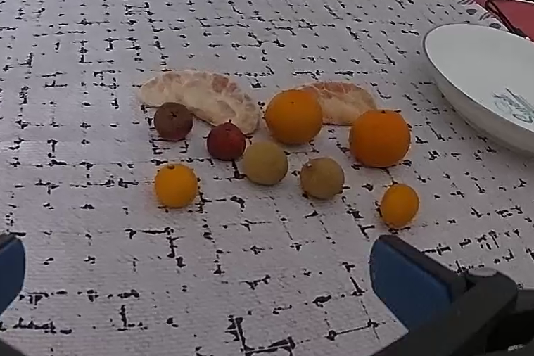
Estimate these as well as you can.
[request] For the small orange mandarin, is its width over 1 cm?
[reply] Yes.
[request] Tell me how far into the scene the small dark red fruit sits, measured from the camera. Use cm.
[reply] Approximately 32.9 cm.
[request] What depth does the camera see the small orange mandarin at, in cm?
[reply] Approximately 29.1 cm.
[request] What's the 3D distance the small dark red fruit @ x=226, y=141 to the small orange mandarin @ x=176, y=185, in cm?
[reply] Approximately 5.3 cm.
